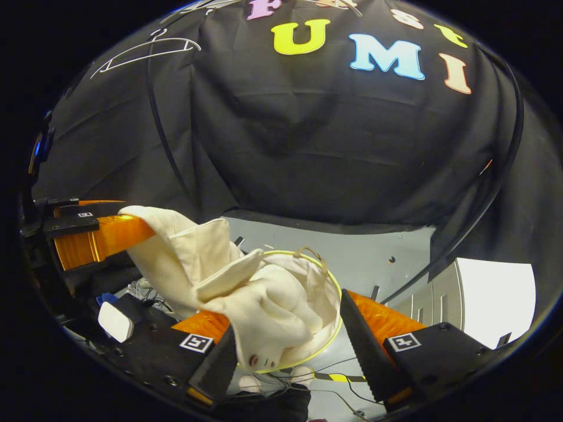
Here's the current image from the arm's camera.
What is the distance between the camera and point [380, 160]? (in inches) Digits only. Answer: 32.1
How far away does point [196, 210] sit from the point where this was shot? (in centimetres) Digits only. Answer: 127.9
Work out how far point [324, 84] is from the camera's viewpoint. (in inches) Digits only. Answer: 25.6
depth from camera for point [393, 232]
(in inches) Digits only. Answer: 45.6
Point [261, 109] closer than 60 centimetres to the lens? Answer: nope
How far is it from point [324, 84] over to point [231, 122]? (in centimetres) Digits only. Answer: 51.5
